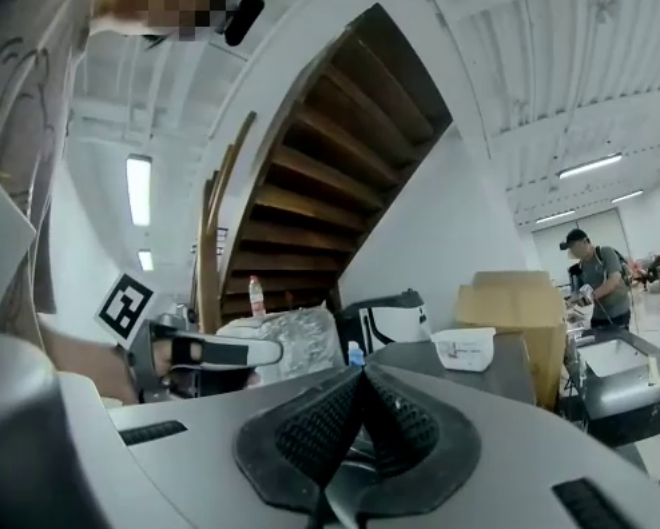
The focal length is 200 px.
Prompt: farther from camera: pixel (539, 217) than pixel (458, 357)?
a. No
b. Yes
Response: b.

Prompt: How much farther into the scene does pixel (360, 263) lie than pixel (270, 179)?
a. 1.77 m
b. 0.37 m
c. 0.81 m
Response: c.

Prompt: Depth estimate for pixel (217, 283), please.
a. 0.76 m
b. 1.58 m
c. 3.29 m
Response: b.

